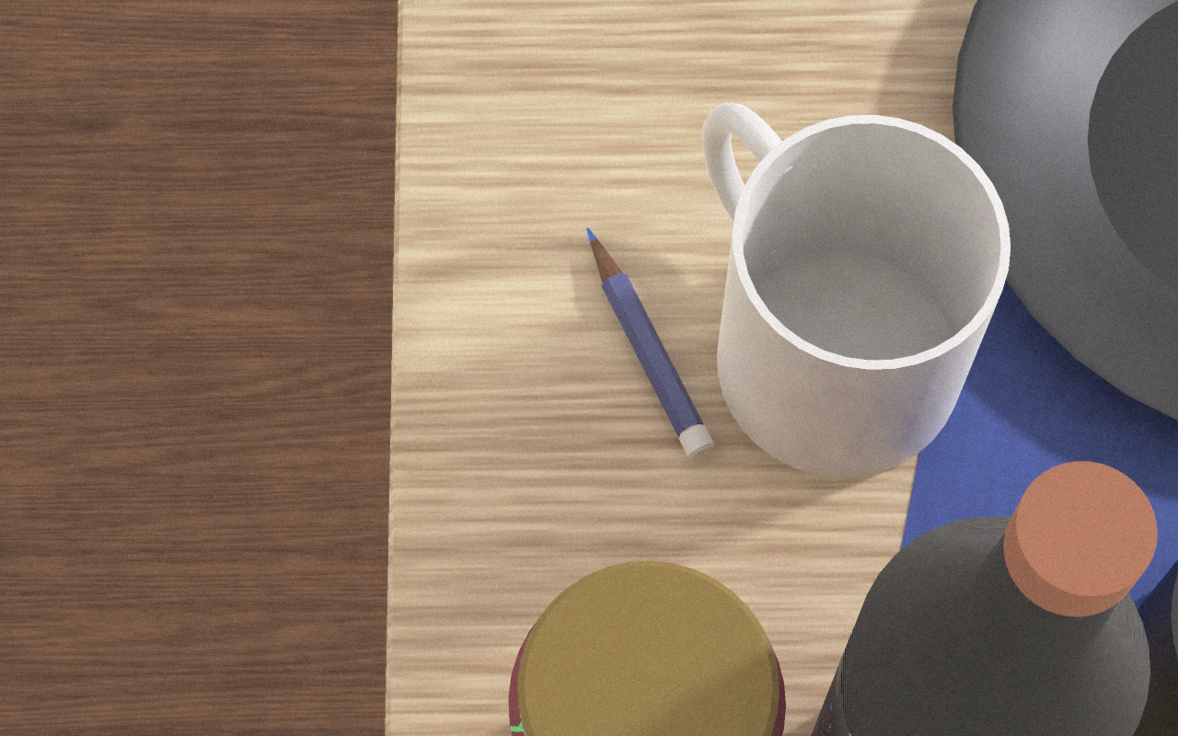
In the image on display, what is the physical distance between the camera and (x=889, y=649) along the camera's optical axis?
60.8 centimetres

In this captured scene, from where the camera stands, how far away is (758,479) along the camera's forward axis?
32.91 inches

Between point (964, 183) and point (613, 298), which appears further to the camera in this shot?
point (613, 298)

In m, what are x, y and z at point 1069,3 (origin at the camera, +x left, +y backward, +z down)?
(-0.176, -0.886, -0.133)

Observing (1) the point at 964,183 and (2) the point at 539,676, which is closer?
(2) the point at 539,676

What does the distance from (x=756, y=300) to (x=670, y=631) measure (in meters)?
0.13

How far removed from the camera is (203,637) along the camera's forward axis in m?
1.78

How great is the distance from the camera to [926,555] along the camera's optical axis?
61.5 centimetres

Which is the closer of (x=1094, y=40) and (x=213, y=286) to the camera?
(x=1094, y=40)

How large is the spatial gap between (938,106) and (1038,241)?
70 mm

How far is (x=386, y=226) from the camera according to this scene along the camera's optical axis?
189.9 centimetres

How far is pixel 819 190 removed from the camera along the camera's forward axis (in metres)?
0.81

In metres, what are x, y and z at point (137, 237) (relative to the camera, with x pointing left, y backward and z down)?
(0.353, -1.897, -0.102)

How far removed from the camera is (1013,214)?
0.85 meters

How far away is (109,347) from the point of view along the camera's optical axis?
1865 millimetres

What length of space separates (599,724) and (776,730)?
0.05 m

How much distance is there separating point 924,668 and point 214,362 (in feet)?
4.33
